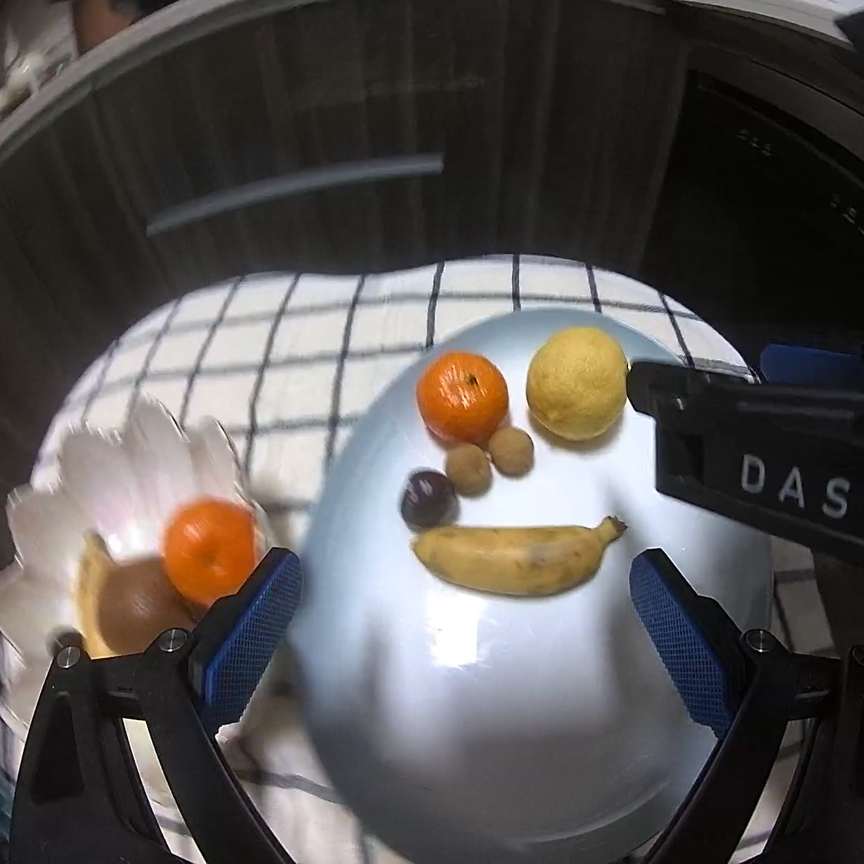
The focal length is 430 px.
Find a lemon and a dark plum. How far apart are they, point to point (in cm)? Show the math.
Lemon: pixel (577, 382), depth ≈ 19.6 cm
Dark plum: pixel (428, 498), depth ≈ 19.1 cm
Gap across the image ≈ 8.8 cm
Depth gap = 19.6 − 19.1 = 0.5 cm
Total distance = √(gap across the image² + depth gap²) = √(8.8² + 0.5²) = 8.8 cm
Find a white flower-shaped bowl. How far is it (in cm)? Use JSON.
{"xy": [146, 449], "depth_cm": 18.8}
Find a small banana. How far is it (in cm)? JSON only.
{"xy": [518, 560], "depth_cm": 17.2}
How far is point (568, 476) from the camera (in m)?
0.22
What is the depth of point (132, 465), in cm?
18.9
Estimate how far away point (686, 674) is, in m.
0.07
